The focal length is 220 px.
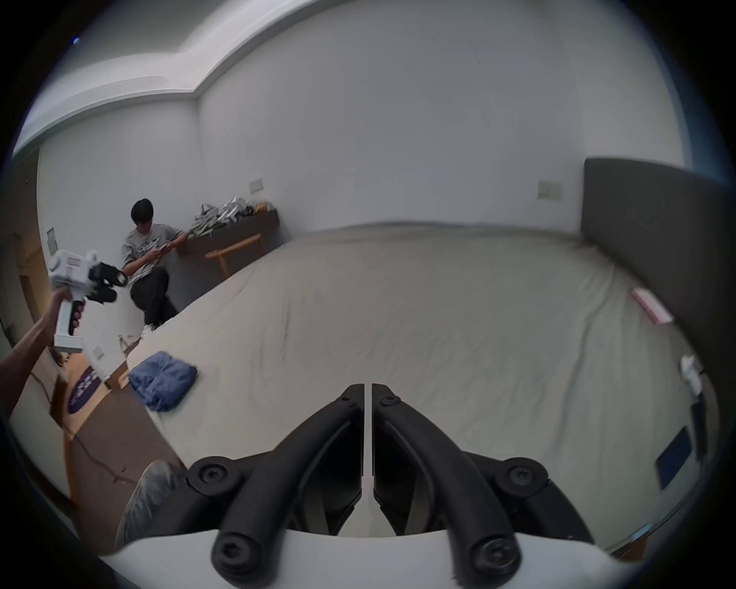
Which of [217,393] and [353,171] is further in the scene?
[353,171]

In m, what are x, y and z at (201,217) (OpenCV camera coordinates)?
(-1.580, -0.731, 1.575)

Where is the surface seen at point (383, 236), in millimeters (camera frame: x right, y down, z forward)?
(88, -329, 1185)

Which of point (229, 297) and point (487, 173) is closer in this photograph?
point (229, 297)

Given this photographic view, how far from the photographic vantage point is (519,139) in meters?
0.832

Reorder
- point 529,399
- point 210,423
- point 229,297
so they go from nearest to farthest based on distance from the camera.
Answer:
point 529,399 < point 210,423 < point 229,297

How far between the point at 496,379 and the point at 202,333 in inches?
32.18

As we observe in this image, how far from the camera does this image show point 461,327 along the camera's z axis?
461mm

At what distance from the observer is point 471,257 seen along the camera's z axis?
0.782 m

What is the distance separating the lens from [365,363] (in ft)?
1.368

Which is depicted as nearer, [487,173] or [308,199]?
[487,173]

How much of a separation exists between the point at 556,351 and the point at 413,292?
1.349 ft

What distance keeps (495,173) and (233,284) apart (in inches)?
60.93

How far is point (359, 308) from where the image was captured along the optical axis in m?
0.593

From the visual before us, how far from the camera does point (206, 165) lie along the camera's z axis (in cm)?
162.3

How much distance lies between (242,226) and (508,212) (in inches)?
70.43

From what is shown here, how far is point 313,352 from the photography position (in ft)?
1.513

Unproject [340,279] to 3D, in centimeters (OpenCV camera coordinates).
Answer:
(-9.8, -5.6, 77.1)

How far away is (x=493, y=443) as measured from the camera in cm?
23.1

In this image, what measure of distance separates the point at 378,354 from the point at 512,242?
0.892 metres

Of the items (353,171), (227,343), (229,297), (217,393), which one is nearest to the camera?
(217,393)

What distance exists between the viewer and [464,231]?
108.4cm

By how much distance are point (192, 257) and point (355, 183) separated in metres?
1.785
